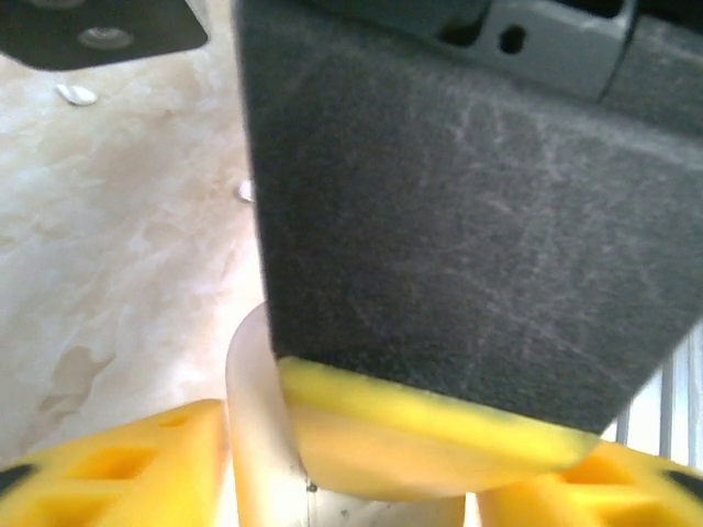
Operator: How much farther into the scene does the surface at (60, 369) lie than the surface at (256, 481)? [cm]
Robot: Subtracting the depth of the surface at (256, 481) from that of the surface at (60, 369) gives 17.2 cm.
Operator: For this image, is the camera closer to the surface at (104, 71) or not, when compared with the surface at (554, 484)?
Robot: no
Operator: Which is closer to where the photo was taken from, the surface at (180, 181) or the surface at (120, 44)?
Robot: Measured from the camera, the closer of the surface at (180, 181) and the surface at (120, 44) is the surface at (120, 44).
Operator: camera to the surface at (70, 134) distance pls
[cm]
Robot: The surface at (70, 134) appears at a camera distance of 33.0 cm.
